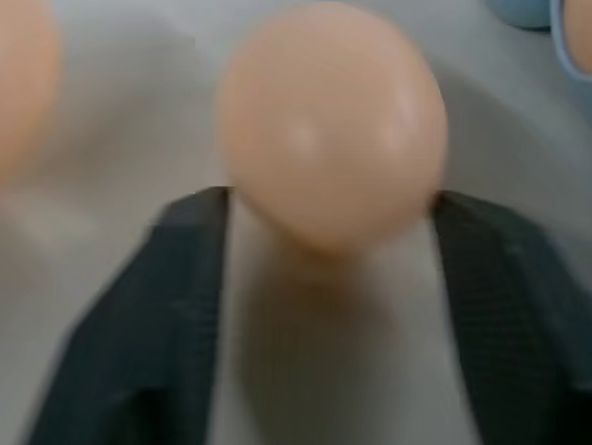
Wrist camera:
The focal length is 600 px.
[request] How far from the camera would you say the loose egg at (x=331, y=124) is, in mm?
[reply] 91 mm
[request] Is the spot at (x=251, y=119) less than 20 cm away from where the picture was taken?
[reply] yes
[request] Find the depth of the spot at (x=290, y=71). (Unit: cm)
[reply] 9.4 cm
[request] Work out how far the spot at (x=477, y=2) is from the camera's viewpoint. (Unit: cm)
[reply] 16.2 cm
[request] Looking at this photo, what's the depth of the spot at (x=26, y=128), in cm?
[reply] 11.0 cm
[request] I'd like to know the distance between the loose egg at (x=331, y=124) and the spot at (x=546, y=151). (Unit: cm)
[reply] 6.4 cm
